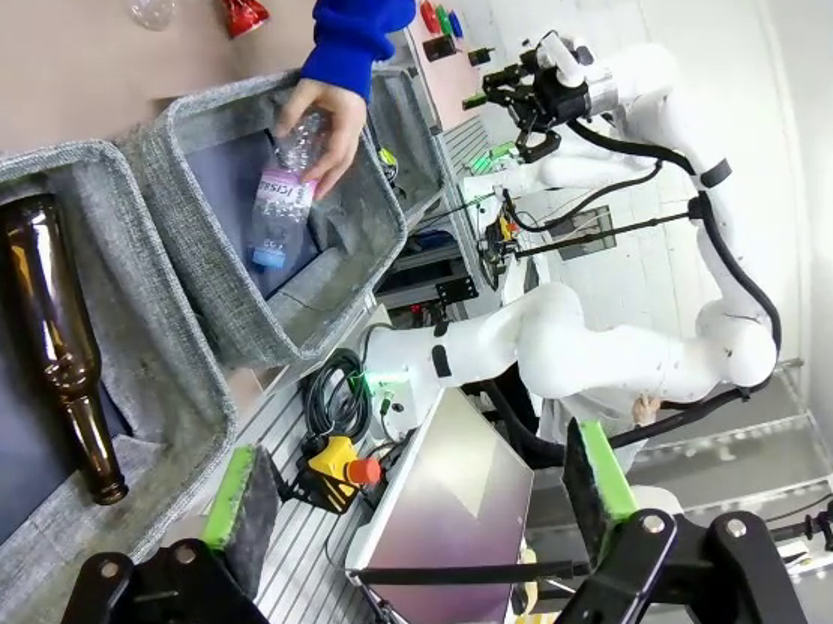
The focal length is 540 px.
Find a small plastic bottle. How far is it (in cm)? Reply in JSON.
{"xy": [284, 198], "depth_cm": 51.2}
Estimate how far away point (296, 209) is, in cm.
52.3
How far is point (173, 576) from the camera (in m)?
0.085
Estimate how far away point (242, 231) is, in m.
0.521
